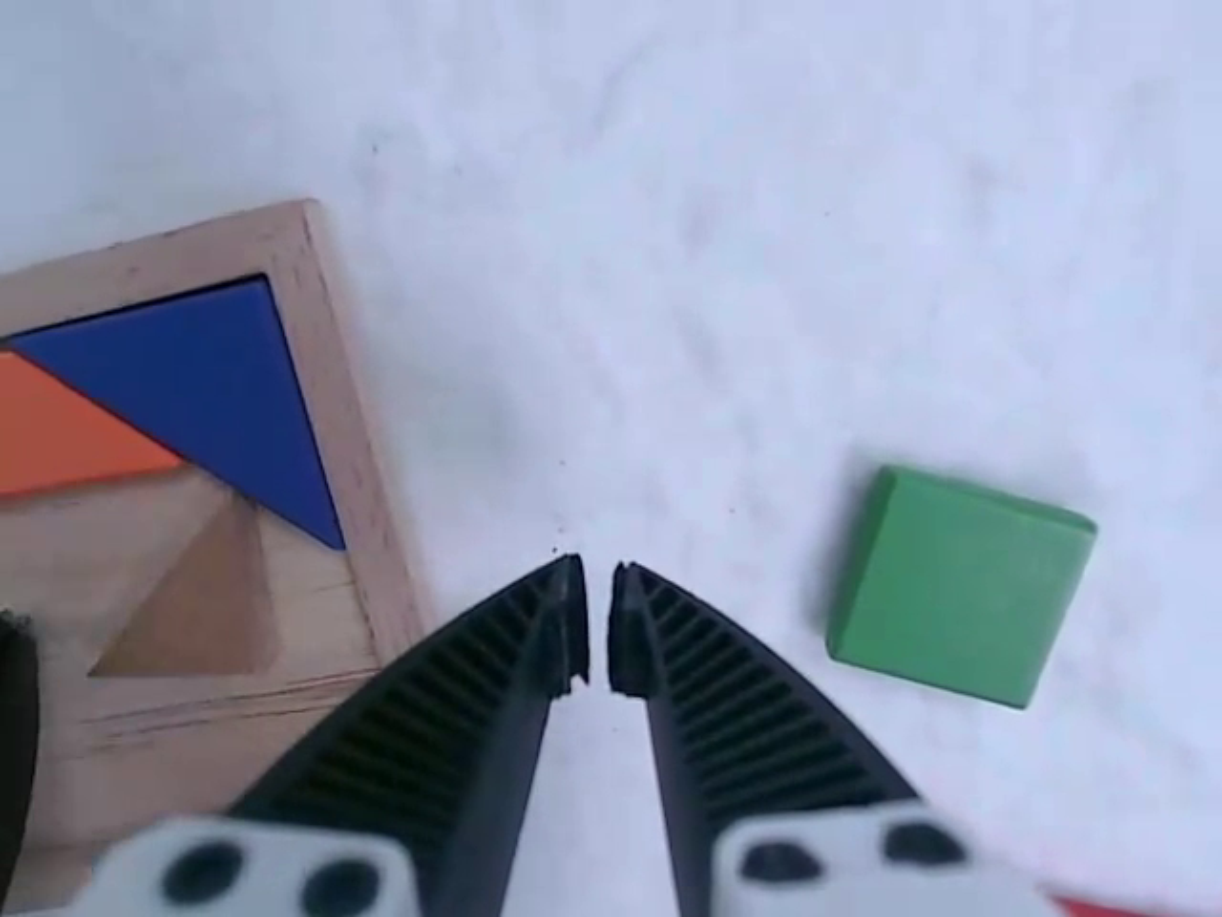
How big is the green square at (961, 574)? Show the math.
Physical size ≈ 3.6 cm
Opposite edges: (932, 687), (985, 487)
Size in pixels = √((985 − 932)² + (687 − 487)²) = 207 px
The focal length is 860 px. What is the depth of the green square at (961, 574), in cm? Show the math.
Depth = focal length × physical size / size in pixels = 860 × 3.6 / 207 = 15.0 cm
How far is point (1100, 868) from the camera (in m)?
0.168
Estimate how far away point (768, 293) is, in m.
0.145
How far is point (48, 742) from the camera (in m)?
0.173
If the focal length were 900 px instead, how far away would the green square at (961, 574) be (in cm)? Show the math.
Depth = focal length × physical size / size in pixels = 900 × 3.6 / 207 = 15.7 cm
